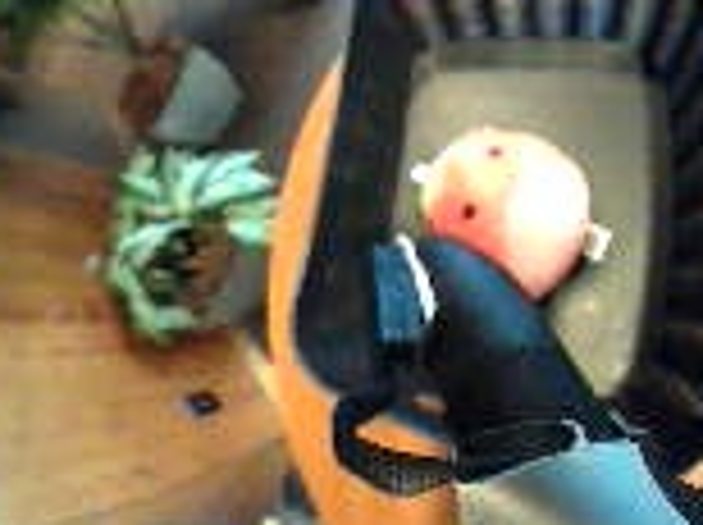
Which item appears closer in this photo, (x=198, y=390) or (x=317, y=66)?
(x=198, y=390)

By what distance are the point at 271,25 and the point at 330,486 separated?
5.861 feet

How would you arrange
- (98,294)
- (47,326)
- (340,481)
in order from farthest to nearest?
(98,294), (47,326), (340,481)

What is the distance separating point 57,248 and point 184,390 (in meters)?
0.71

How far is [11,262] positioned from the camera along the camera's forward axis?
775mm

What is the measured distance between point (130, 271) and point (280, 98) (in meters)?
1.03

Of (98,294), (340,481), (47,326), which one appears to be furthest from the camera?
(98,294)

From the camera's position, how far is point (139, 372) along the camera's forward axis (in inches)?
35.13

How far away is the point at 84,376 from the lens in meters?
0.74

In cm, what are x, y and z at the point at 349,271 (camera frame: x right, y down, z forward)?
(-0.1, 0.8, 32.4)

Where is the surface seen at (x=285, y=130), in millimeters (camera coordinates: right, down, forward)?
(-259, -561, 1425)

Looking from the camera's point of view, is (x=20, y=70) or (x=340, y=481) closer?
(x=340, y=481)

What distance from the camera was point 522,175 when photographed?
0.26 m

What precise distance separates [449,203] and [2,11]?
6.833 feet

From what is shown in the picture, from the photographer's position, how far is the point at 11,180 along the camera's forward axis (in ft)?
3.37

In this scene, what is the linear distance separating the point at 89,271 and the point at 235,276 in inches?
21.93

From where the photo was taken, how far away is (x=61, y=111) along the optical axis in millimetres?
1359

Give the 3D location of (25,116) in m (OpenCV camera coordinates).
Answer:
(-1.666, -0.738, 1.200)

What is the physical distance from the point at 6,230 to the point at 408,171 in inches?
52.15

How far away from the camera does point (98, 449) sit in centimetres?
62.7

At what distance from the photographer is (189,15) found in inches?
66.46

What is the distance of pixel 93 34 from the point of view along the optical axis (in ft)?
4.34
